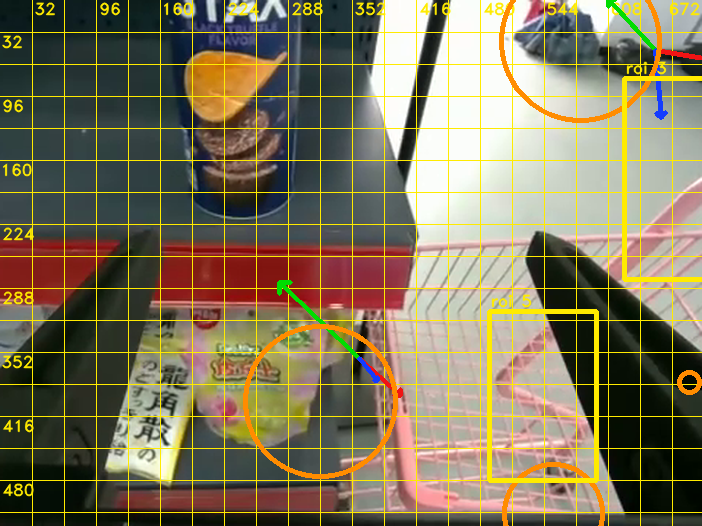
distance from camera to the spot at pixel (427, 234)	183 centimetres
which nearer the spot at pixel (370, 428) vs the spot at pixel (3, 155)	the spot at pixel (3, 155)
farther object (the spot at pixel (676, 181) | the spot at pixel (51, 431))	the spot at pixel (676, 181)
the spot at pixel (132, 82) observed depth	40 centimetres
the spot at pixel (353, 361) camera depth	123 centimetres
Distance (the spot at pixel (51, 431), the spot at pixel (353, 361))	119 centimetres
